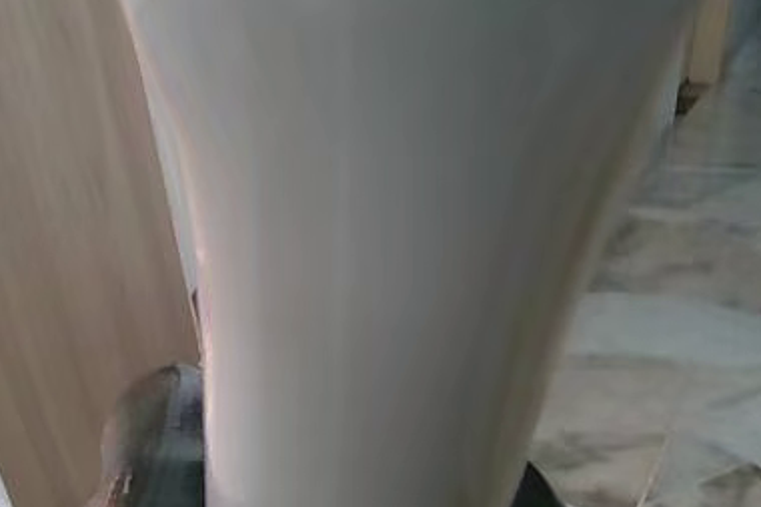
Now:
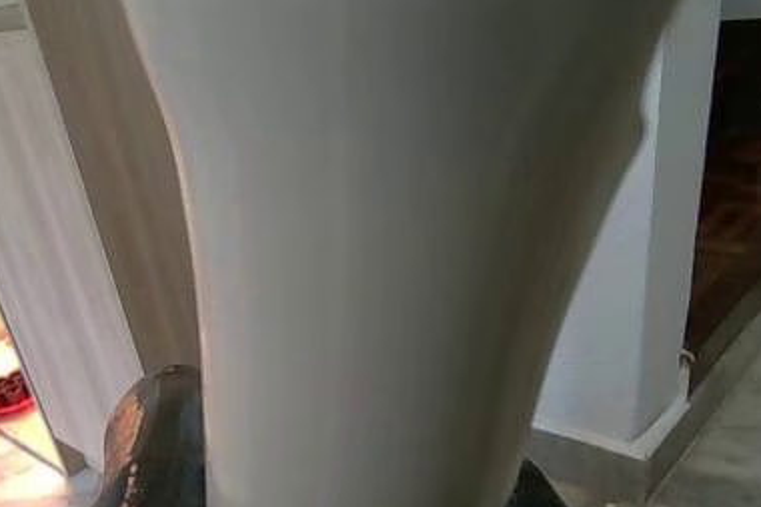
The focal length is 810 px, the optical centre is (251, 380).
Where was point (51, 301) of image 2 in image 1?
out of view
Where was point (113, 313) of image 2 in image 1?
out of view
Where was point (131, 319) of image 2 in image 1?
out of view
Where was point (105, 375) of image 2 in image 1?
out of view
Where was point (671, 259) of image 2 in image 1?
hidden
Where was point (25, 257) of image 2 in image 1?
out of view
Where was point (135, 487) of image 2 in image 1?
on the gripper
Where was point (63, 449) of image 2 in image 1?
out of view
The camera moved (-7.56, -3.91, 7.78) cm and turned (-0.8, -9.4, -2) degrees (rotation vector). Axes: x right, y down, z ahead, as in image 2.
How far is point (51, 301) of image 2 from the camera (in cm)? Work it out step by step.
Same point in image 1: out of view, so can't triangulate
Estimated depth ≈ 115.2 cm
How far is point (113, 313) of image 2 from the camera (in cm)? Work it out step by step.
Same point in image 1: out of view, so can't triangulate
Estimated depth ≈ 103.4 cm
